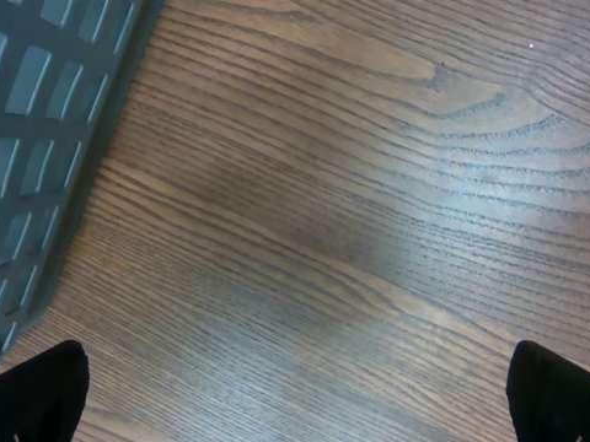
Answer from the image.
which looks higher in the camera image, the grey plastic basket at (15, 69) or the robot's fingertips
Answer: The grey plastic basket at (15, 69).
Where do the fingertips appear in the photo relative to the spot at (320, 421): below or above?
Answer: Above.
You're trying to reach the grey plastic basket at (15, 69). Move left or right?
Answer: Left.
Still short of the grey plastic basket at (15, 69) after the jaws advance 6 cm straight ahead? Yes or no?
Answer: Yes.
